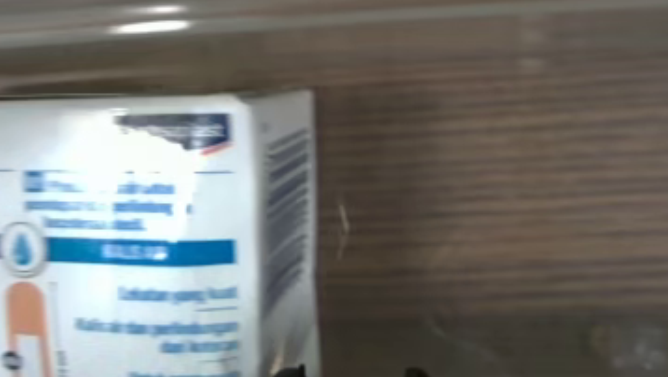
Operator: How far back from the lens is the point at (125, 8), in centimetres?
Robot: 12.5
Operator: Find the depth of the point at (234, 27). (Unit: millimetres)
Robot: 122
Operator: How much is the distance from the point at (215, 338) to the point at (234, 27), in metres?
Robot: 0.066
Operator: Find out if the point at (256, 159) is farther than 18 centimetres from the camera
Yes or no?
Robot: no
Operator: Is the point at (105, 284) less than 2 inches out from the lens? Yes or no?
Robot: no
